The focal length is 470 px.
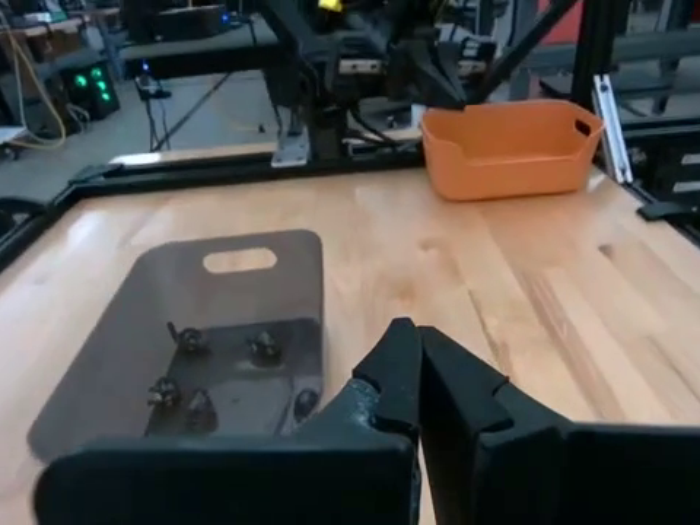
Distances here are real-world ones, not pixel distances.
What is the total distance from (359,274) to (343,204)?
0.162 meters

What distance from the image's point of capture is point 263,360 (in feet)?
1.206

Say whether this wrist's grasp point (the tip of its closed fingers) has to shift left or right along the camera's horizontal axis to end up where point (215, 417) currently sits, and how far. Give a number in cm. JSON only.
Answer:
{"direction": "left", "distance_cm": 10.6}

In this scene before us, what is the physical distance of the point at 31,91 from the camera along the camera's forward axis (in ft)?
14.422

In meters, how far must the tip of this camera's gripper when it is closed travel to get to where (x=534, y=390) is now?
0.245

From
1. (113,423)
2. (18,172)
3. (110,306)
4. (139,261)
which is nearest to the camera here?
(113,423)

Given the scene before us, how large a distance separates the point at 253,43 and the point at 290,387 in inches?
33.83

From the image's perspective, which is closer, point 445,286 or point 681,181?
point 445,286

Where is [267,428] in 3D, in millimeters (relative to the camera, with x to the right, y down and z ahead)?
(-54, 109, 312)

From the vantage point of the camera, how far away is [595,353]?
339mm

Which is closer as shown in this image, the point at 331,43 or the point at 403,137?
the point at 331,43

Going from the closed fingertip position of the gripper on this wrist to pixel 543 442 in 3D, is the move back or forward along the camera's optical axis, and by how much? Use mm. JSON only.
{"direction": "back", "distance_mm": 64}

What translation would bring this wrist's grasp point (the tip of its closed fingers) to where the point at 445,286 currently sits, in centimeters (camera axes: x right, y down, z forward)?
(7.3, 0.2, 32.2)

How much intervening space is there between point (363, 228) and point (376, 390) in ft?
1.558

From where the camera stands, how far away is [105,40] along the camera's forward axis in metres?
4.810

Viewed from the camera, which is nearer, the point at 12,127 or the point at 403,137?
the point at 403,137

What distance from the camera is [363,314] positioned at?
408mm

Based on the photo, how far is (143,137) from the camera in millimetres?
4129

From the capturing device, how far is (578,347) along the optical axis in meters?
0.345

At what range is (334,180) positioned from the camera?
0.670m

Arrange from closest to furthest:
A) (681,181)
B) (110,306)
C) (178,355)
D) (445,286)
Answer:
(110,306)
(178,355)
(445,286)
(681,181)

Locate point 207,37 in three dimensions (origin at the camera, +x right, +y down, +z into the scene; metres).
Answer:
(-0.304, -0.483, 1.027)

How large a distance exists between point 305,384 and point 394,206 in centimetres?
30.0

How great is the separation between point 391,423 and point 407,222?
0.489 m

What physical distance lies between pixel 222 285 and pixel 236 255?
2.7 centimetres

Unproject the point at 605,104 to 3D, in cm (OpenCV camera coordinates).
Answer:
(33.8, -20.9, 60.9)

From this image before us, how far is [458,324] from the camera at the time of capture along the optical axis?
0.383 m
